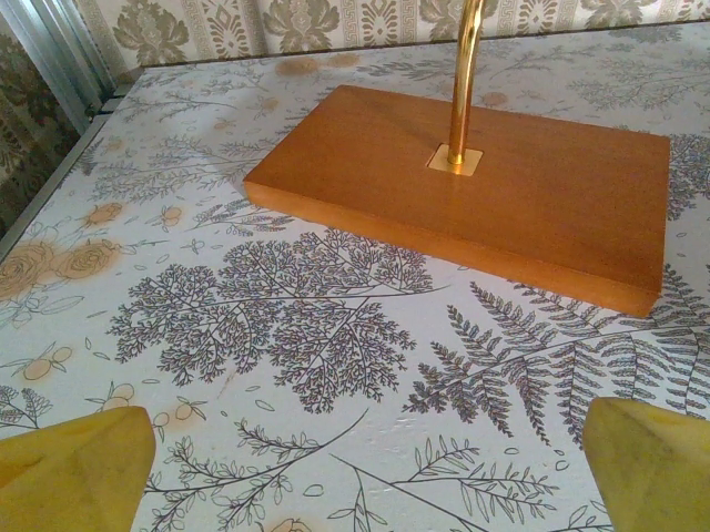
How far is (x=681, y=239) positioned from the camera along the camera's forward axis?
21.3 cm

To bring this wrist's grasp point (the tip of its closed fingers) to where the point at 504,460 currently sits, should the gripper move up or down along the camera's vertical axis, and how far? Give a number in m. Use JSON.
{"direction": "down", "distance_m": 0.035}

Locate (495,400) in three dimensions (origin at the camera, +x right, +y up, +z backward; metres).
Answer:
(0.053, -0.052, -0.168)

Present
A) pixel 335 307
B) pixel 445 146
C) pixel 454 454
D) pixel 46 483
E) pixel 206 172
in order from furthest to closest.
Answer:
pixel 206 172
pixel 445 146
pixel 335 307
pixel 454 454
pixel 46 483

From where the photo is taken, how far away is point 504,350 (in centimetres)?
18.1

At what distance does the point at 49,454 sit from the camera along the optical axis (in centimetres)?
7.1

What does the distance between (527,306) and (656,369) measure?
0.054m

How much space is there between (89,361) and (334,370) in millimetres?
113

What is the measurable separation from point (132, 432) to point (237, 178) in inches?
8.35

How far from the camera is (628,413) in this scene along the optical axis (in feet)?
0.263

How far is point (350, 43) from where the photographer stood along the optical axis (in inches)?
16.06

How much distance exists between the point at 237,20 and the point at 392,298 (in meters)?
0.332

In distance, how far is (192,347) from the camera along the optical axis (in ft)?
0.642

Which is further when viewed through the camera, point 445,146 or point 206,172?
point 206,172

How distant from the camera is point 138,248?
0.242m

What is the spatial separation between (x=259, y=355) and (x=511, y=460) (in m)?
0.109

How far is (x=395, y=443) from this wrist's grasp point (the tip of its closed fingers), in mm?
74

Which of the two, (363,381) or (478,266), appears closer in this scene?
(363,381)

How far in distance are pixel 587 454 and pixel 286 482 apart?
0.103 meters

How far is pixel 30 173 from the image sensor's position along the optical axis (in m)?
0.367

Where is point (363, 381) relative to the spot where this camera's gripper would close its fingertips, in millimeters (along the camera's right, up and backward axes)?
(0, -13, -84)

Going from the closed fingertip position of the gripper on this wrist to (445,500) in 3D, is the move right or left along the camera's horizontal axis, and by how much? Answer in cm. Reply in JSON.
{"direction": "right", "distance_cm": 2.8}

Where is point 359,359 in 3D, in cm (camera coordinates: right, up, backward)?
(0.0, -4.0, -18.5)

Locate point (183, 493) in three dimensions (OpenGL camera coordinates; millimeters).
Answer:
(-63, -82, -154)

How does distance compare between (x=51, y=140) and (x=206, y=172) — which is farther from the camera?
(x=51, y=140)

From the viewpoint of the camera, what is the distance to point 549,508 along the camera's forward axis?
14.2 cm

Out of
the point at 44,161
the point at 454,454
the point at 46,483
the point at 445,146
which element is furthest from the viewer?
the point at 44,161
